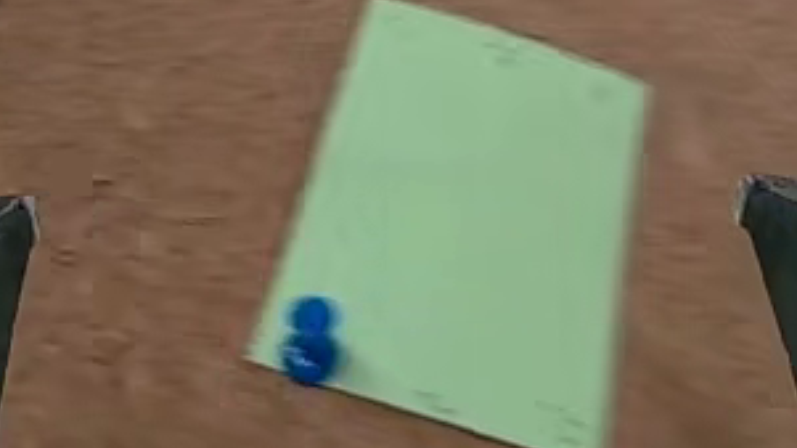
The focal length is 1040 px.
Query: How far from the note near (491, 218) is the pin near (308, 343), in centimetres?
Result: Approx. 3.9 cm.
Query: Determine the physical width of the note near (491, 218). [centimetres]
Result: Approx. 5.1 cm.
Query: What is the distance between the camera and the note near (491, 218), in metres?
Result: Approx. 0.164 m.
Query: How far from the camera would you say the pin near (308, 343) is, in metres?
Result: Approx. 0.143 m.
